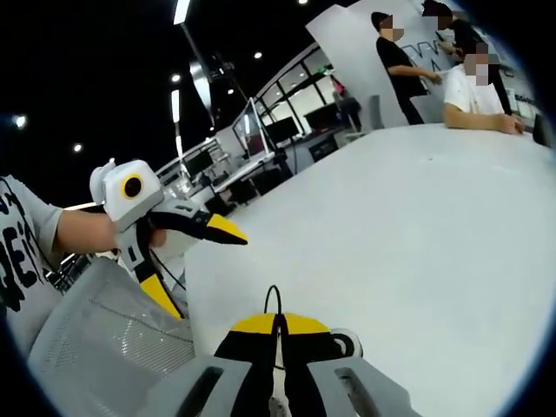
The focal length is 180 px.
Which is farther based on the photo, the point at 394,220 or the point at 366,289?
the point at 394,220

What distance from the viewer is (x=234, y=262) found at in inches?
12.82

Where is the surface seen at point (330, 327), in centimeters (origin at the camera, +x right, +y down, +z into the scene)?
(4.6, 9.8, 14.4)

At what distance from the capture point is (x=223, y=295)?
255 mm

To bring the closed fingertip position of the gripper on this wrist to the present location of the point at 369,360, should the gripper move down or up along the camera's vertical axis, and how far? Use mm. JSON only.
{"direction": "down", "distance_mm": 47}

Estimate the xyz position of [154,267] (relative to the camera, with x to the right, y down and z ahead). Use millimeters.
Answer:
(-119, 44, 141)

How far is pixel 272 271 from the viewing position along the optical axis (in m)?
0.26

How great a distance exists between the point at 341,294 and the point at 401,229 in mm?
114

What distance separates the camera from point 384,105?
1.25 meters

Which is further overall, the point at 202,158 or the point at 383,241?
the point at 202,158

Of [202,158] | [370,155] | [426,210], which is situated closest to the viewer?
[426,210]

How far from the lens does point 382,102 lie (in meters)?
1.24

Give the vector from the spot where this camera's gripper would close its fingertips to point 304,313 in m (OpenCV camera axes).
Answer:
(0.021, 0.034, 0.047)

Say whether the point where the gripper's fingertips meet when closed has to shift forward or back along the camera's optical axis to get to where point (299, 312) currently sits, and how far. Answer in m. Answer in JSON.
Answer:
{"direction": "forward", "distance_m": 0.050}

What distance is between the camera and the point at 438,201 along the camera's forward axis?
0.19 meters

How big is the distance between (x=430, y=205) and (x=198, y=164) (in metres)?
2.74

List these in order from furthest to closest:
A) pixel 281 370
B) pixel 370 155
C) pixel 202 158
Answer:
pixel 202 158
pixel 370 155
pixel 281 370

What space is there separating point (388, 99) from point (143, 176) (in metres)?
1.84

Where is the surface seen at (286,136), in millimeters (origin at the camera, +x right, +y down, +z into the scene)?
(73, -981, 1996)

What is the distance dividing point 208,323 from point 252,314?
0.07 m

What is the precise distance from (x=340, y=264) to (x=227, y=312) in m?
0.16

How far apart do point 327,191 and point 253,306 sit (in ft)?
0.96

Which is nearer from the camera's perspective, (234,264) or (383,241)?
(383,241)

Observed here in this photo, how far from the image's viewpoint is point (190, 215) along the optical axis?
0.617 feet

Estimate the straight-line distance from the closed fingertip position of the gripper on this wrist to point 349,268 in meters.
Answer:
0.10

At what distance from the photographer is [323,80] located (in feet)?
6.82

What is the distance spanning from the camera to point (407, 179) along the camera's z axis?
276 millimetres
